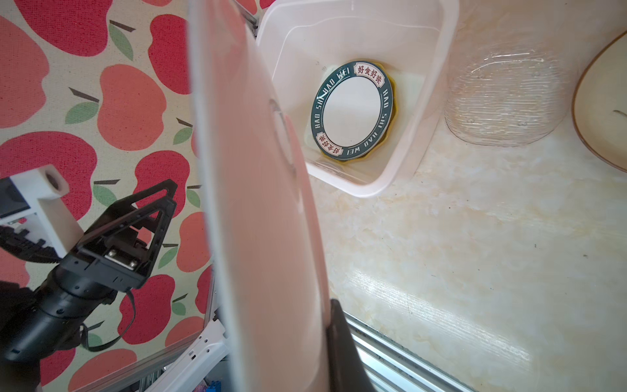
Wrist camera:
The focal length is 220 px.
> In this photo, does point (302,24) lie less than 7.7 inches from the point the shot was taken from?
Nope
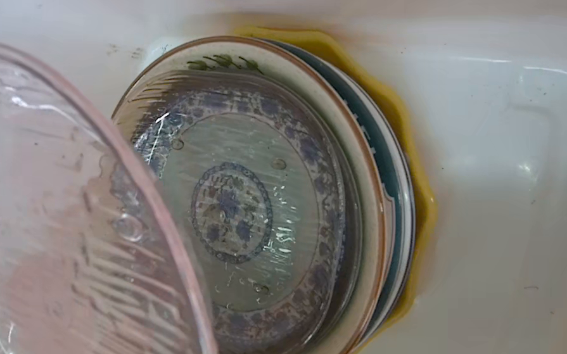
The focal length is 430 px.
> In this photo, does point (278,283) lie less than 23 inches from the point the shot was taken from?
Yep
